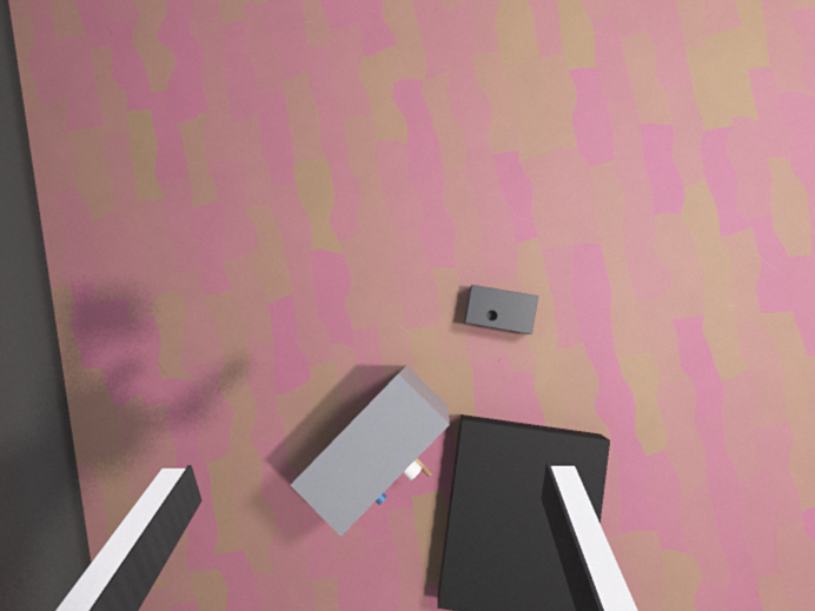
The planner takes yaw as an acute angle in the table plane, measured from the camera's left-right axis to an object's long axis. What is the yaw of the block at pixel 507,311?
approx. 10 degrees

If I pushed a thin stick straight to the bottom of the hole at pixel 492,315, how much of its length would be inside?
approx. 11 millimetres

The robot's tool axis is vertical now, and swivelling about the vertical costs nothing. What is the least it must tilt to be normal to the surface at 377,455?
approx. 0 degrees

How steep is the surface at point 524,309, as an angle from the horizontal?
approx. 0 degrees

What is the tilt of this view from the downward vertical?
approx. 6 degrees

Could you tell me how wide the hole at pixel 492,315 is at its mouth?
approx. 11 millimetres

